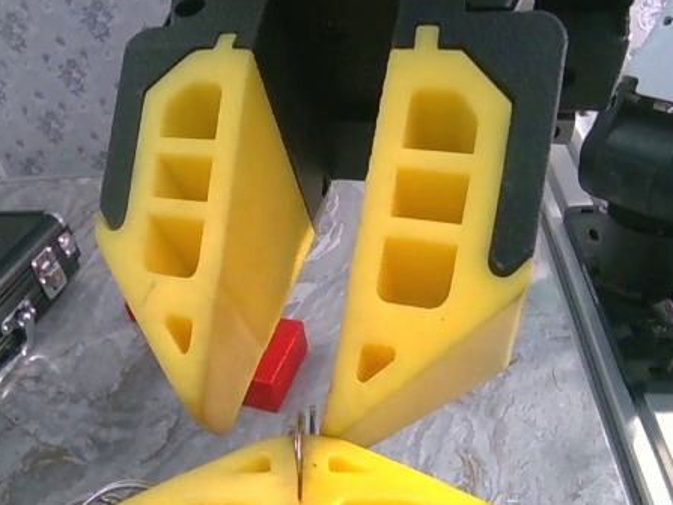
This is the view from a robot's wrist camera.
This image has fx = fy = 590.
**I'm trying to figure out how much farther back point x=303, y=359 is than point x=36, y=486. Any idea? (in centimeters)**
About 6.8 cm

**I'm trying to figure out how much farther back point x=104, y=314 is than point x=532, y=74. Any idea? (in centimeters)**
About 40.2 cm

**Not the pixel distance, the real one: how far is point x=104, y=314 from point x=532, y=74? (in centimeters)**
About 46.9 cm

